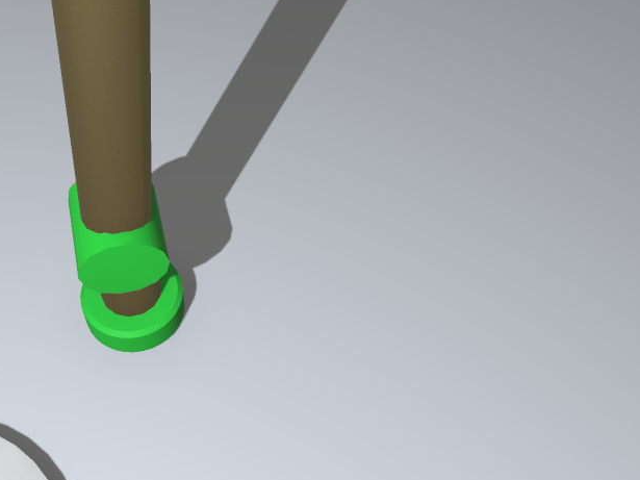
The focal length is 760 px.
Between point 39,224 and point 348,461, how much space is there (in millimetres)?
358

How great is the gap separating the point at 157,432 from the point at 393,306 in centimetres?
23.5

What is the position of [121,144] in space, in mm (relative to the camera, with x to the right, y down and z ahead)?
(-119, -57, 452)

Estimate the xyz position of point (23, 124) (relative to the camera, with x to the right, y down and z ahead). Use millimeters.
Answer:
(-304, -118, 770)

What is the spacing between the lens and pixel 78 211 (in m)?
0.545

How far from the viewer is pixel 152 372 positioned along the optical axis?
0.636m

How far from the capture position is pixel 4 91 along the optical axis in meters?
0.793

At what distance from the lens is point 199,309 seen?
0.673 m

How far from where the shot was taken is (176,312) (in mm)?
635

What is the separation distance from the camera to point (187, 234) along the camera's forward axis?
715 mm

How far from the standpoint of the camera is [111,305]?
2.017ft

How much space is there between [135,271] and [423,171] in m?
0.349

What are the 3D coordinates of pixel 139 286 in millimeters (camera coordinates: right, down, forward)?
(-136, 35, 570)

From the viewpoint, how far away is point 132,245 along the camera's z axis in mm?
523

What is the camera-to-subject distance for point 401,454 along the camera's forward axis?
618mm
